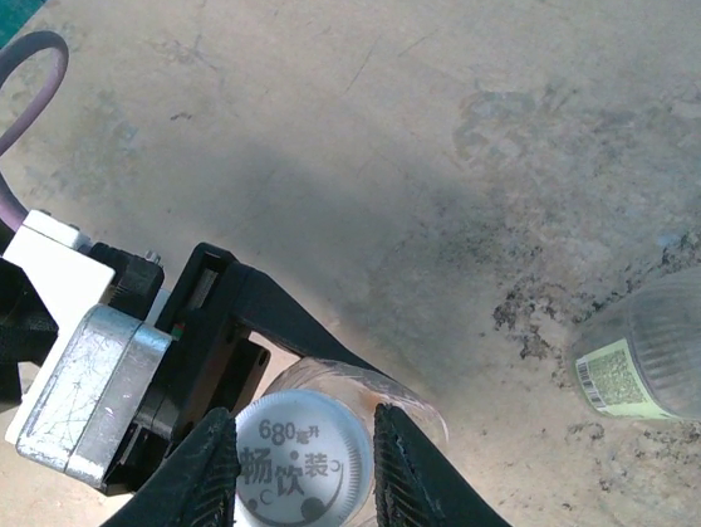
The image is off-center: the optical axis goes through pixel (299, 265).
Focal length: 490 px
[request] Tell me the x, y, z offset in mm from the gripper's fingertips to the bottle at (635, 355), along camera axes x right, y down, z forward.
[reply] (144, 7, 116)
